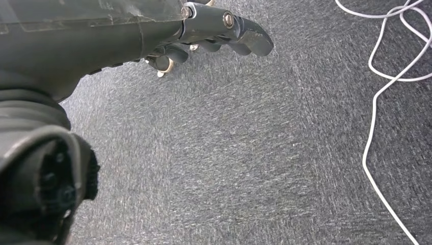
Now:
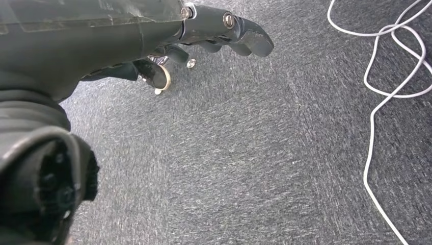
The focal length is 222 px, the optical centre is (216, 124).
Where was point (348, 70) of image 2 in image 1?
[353, 53]
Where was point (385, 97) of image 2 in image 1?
[389, 80]
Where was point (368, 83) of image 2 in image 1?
[372, 67]
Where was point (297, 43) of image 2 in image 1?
[302, 25]
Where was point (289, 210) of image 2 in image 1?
[287, 190]
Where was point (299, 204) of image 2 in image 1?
[298, 185]
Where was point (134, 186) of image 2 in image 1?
[137, 166]
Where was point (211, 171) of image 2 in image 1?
[212, 153]
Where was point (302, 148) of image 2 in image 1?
[303, 130]
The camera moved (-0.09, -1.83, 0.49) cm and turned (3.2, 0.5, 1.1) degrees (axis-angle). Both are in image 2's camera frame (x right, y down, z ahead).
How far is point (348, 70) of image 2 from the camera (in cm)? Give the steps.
In image 1: (353, 53)
Lens distortion: small
With the camera's turn undone = (353, 53) rotated by (-3.2, -0.5, -1.1) degrees = (347, 64)
Parallax in y = 64 - 70 = -6 px, too small to triangulate
Estimated depth: about 62.5 cm
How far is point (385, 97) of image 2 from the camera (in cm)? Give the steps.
In image 1: (389, 80)
Lens distortion: small
With the camera's turn undone = (389, 80) rotated by (-3.2, -0.5, -1.1) degrees = (383, 90)
Parallax in y = 90 - 97 = -7 px, too small to triangulate
Estimated depth: about 55.0 cm
